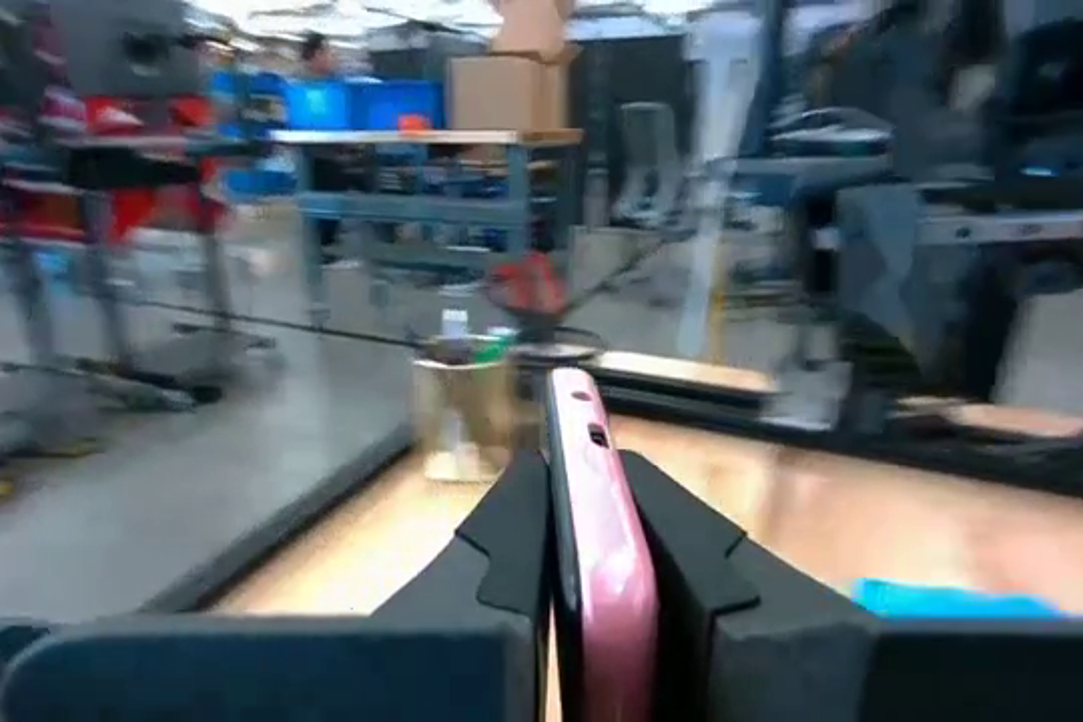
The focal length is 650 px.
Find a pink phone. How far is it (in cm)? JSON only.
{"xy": [604, 600], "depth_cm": 6.8}
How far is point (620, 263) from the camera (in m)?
4.283
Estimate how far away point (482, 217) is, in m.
3.108
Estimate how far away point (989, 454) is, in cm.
54.1
